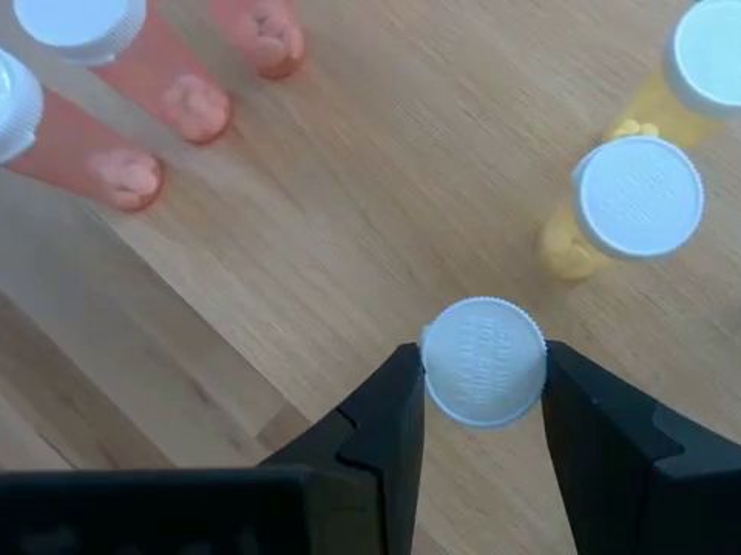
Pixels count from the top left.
A grasp on the white cap at pixel (482,338) requires a jaw opening of about twenty-four millimetres.
The depth at the white cap at pixel (482,338) is ninety-nine millimetres.
